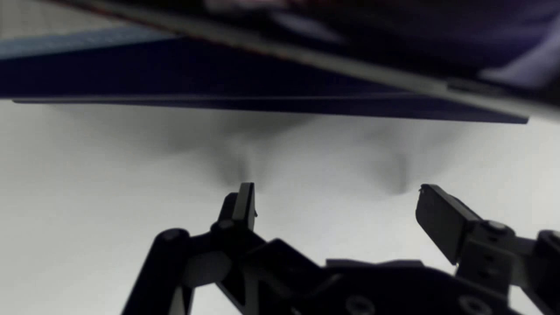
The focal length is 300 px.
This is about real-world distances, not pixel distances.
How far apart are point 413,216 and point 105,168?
0.574 ft

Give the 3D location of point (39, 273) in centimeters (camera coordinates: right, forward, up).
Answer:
(-14.0, 17.8, -6.9)

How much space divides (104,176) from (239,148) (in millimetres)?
76

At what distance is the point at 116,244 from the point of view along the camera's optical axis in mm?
174

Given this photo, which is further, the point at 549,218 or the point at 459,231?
the point at 549,218

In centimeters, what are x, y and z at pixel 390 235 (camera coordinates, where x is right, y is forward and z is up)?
(6.8, 17.7, -4.6)

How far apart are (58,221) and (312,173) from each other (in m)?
0.146

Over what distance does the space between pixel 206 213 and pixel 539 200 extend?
192 mm

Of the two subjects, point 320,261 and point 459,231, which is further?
point 320,261

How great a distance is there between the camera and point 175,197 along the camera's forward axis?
0.549ft

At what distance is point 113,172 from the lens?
163mm

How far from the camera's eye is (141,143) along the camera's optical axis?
159mm

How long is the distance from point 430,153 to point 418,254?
0.063 metres

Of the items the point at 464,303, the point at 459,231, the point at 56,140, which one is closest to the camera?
the point at 464,303

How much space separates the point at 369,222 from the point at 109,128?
6.00 inches

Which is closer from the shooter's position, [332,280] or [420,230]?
[332,280]

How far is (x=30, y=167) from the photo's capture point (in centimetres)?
16.1

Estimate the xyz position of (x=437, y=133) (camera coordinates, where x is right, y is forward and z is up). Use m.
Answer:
(0.087, 0.162, 0.013)

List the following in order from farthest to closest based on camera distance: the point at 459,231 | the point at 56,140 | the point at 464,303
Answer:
the point at 56,140 > the point at 459,231 > the point at 464,303

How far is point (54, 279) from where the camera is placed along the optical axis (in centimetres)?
17.9

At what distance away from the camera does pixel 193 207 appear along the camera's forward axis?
0.169 meters

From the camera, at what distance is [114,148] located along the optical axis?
0.159 metres

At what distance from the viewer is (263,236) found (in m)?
0.176
